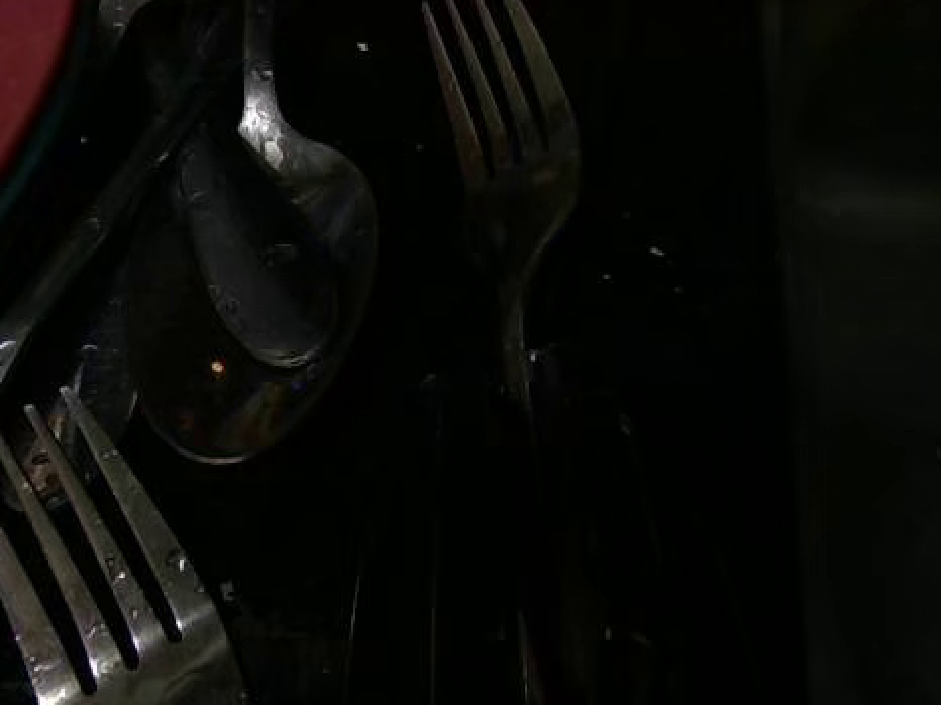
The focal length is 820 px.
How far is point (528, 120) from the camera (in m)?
0.133
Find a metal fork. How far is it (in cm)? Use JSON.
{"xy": [521, 158], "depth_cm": 13.3}
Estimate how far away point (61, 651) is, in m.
0.102
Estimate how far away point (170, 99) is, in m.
0.152
